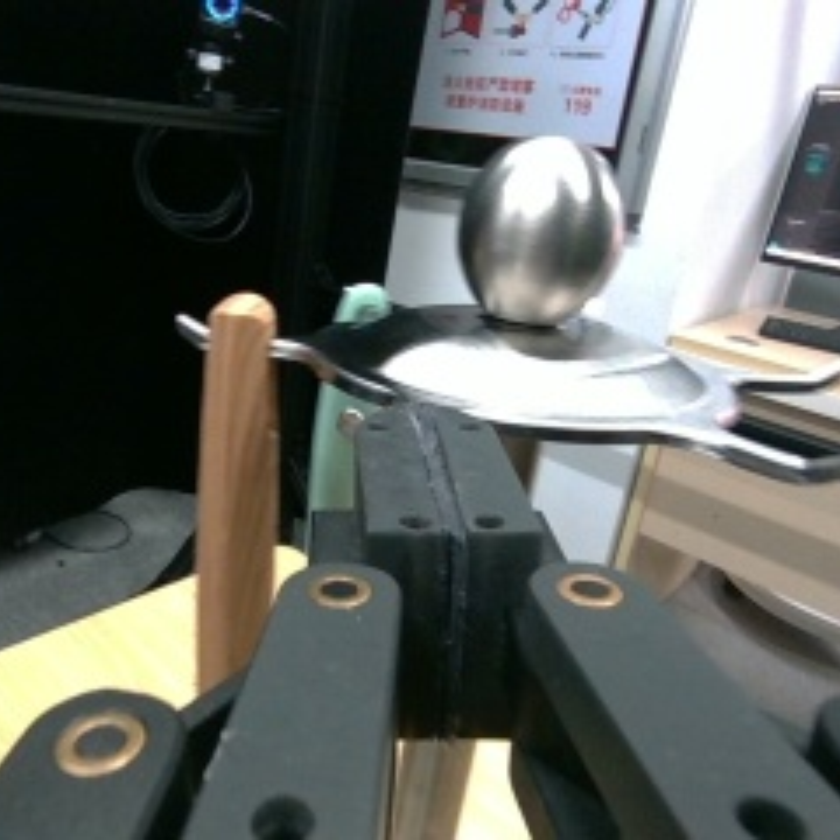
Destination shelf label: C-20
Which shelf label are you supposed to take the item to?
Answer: The item should go to the shelf labelled C-20.
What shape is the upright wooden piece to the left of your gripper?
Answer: A rod with a rounded top
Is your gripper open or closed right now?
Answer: My gripper is closed, with its two jaws pressed together.
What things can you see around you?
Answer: I can see a shiny metal ball-like object on a metal dish with wire-like handles, a wooden rod, a pale green object, a wall poster, a monitor, a keyboard and some cables.
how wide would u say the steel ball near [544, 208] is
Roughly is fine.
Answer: 30 millimeters
